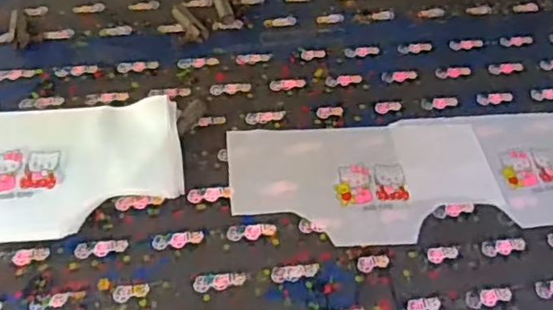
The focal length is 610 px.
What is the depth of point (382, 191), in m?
0.68
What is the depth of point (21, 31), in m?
0.79
